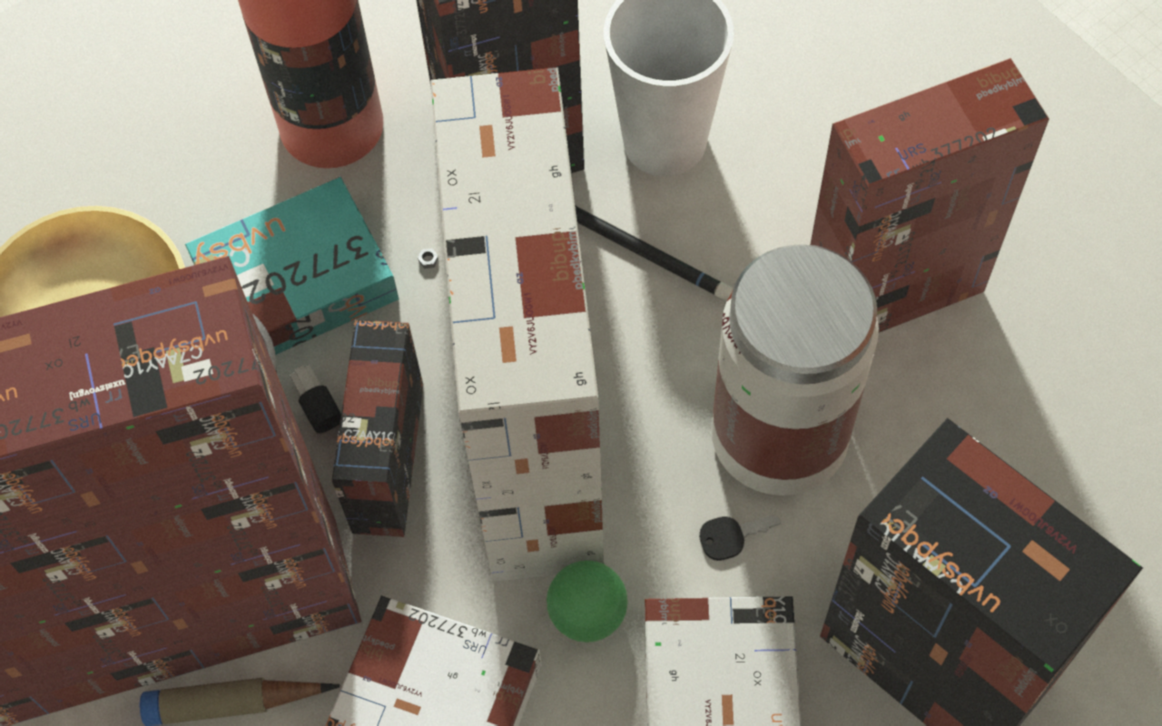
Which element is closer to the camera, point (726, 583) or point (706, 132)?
point (726, 583)

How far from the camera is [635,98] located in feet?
3.09

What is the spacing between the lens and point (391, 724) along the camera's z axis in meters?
0.85

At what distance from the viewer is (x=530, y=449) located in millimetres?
767

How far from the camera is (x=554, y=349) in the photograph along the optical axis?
29.03 inches

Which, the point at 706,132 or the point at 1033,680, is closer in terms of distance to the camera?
the point at 1033,680

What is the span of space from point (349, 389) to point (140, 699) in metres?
0.18

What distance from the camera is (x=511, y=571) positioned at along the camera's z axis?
90.1 cm

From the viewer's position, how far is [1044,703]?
2.884 ft

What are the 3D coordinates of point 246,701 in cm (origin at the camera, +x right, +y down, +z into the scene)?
(-16.2, 16.4, 87.2)

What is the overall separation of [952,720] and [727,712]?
0.10 m

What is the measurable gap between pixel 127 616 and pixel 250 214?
28.3cm

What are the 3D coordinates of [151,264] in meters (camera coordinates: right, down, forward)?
(-0.234, -0.054, 0.986)

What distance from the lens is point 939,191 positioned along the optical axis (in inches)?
33.33

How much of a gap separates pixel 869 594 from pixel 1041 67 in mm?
388

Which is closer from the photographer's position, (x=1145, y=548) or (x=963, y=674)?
(x=963, y=674)

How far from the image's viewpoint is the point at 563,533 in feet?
2.83
